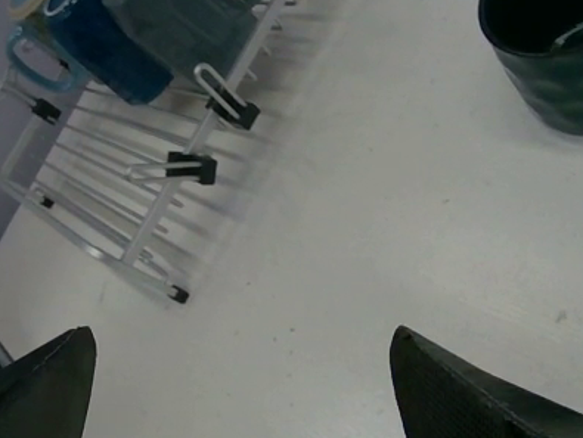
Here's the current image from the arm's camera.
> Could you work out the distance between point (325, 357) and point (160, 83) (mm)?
301
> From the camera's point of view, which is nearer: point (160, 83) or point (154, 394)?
point (154, 394)
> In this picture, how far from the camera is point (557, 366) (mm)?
301
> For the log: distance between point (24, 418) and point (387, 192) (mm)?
337
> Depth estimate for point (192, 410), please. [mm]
424
